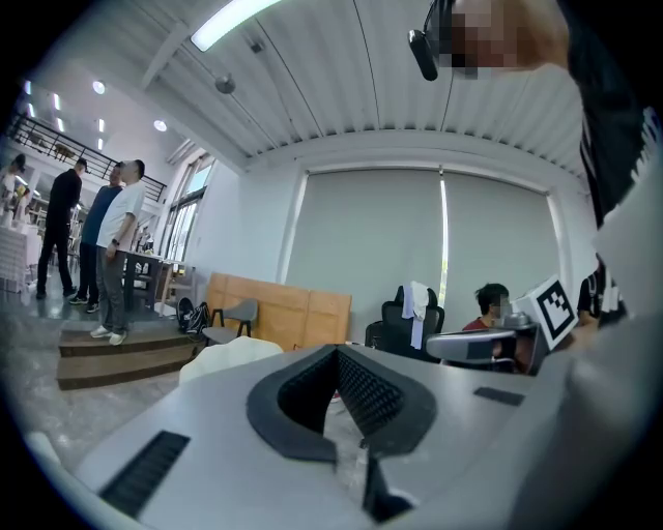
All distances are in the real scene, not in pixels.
The straight-line distance between pixel x=395, y=180 and pixel x=363, y=320 is 1.68 m.
Pixel x=233, y=232 is at a depth of 2.06 m.
The camera is separated from pixel x=224, y=308 by 1.78 m.
From the lens, pixel x=395, y=180 is about 1.70 m away.
The depth of pixel x=293, y=300 is 1.54 m.
The 3D distance between pixel x=233, y=232 and pixel x=289, y=212 comes to 0.99 m.
